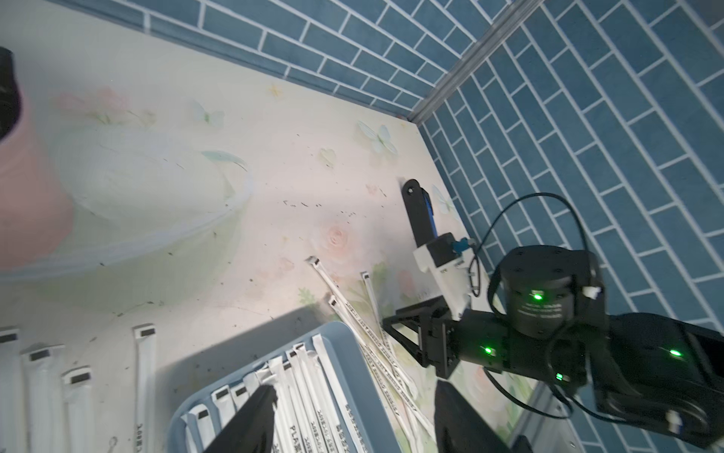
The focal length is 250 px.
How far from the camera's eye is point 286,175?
388 millimetres

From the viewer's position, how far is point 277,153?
0.395m

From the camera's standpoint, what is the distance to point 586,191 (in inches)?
20.39

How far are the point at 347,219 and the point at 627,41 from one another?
0.584m

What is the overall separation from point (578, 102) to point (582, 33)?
11.9 centimetres

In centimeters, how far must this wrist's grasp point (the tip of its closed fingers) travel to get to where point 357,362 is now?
22.0

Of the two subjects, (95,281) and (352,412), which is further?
(352,412)

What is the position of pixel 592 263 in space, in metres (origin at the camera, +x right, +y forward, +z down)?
(0.187, 0.198, 0.015)

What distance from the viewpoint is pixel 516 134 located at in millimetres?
605

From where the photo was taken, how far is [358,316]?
0.357 m

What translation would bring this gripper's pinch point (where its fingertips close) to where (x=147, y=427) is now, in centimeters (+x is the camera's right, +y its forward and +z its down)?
(-16.4, 10.6, 8.7)

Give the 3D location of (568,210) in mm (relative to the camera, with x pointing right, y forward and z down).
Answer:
(465, 549, -64)

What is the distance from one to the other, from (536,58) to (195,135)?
0.691 metres

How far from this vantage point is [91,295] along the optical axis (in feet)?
0.696

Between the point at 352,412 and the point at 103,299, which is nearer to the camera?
the point at 103,299

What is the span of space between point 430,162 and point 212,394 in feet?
2.262

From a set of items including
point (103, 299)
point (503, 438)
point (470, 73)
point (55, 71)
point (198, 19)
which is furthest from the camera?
point (470, 73)

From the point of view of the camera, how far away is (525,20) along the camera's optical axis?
562 millimetres

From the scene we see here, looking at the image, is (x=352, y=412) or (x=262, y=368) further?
(x=352, y=412)

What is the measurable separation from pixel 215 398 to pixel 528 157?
71.8cm

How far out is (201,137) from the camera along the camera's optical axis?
32.9 cm

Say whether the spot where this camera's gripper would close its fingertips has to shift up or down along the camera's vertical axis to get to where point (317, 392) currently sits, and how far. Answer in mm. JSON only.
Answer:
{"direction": "down", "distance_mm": 105}

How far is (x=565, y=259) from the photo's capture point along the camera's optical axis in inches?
8.13

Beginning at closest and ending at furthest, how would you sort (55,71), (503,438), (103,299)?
(103,299) → (55,71) → (503,438)

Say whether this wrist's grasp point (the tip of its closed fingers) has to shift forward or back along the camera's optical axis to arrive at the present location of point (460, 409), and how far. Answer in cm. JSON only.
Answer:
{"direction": "back", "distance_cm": 1.9}

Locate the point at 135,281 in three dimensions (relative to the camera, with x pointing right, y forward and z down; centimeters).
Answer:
(-20.0, 23.3, 3.3)

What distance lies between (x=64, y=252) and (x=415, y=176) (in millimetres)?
609
